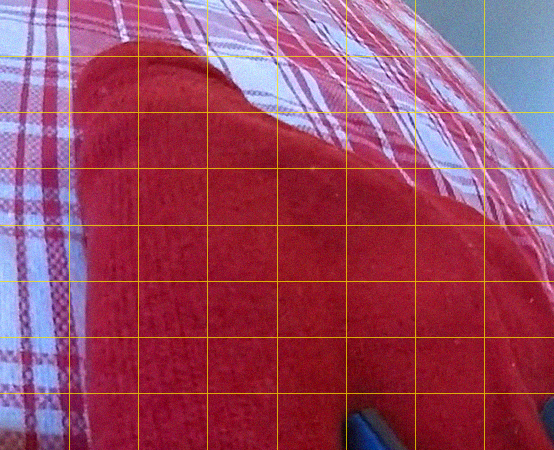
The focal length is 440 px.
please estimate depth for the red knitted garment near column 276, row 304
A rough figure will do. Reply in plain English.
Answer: Relative to the camera, the red knitted garment near column 276, row 304 sits at a depth of 11 cm.
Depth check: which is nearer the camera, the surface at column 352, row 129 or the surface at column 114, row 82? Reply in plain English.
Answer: Between the surface at column 352, row 129 and the surface at column 114, row 82, the one more in the foreground is the surface at column 114, row 82.
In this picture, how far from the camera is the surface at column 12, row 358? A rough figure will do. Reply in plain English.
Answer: The surface at column 12, row 358 is at a depth of 10 cm.
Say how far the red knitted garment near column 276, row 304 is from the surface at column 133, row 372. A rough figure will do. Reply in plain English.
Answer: The segment joining the red knitted garment near column 276, row 304 and the surface at column 133, row 372 has a length of 4 cm.
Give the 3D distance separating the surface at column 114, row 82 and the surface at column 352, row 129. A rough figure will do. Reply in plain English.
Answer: As the crow flies, the surface at column 114, row 82 to the surface at column 352, row 129 is 18 cm.
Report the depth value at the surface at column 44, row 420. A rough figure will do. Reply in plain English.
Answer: From the lens, the surface at column 44, row 420 is about 10 cm away.
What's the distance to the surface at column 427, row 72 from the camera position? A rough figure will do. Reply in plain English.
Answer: The surface at column 427, row 72 sits 54 cm from the camera.
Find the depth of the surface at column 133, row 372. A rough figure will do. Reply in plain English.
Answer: From where the picture was taken, the surface at column 133, row 372 is about 8 cm away.
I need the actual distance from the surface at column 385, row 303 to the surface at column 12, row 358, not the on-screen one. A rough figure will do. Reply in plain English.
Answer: Measured point to point, the surface at column 385, row 303 and the surface at column 12, row 358 are 12 cm apart.
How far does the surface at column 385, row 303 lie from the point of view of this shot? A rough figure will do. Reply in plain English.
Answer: The estimated depth of the surface at column 385, row 303 from the camera is 14 cm.
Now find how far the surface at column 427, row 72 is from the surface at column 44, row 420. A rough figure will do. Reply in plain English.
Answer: The distance separating the surface at column 44, row 420 and the surface at column 427, row 72 is roughly 58 cm.
